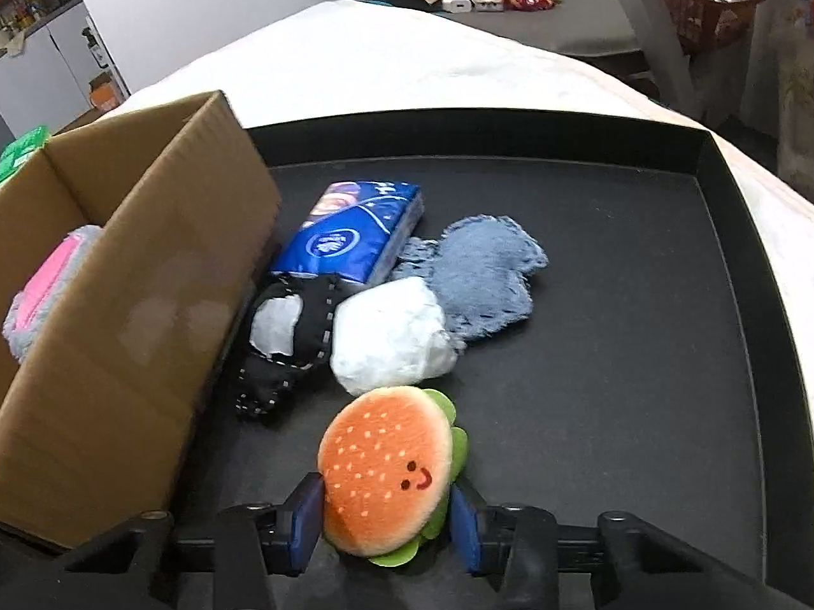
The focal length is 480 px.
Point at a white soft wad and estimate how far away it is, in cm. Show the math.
Pixel: (388, 340)
Opposite edges: (331, 355), (446, 319)
Size in the image = sqrt((446 - 331)**2 + (355 - 319)**2) = 121 px
True size ~ 4.1 cm
Distance = focal length * true size / size in the image = 480 * 4.1 / 121 = 16.3 cm
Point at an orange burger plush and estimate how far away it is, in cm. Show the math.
Pixel: (388, 467)
Opposite edges: (392, 387), (392, 558)
Size in the image = 558 - 387 = 171 px
True size ~ 4.9 cm
Distance = focal length * true size / size in the image = 480 * 4.9 / 171 = 13.8 cm
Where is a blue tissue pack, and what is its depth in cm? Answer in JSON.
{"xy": [356, 232], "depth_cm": 19.7}
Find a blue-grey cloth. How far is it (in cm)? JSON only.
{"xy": [490, 276], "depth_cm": 17.6}
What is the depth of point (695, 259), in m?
0.18
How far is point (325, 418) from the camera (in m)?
0.17
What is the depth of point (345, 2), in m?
0.53
